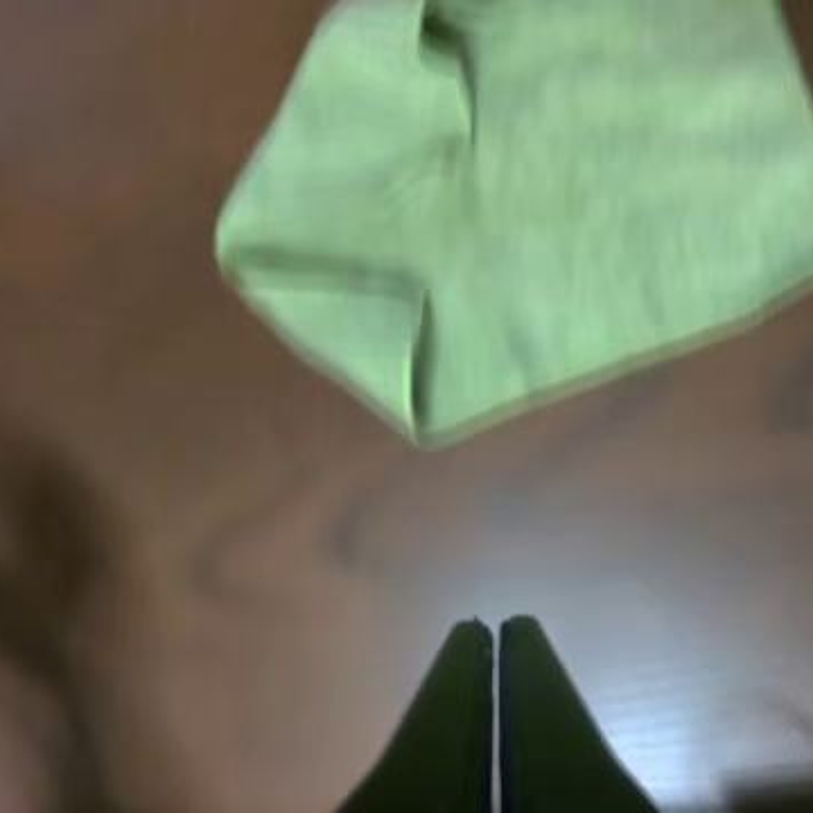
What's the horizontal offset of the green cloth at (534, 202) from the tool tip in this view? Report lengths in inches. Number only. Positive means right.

0.8

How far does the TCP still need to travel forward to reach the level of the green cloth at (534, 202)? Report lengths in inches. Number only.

11.4

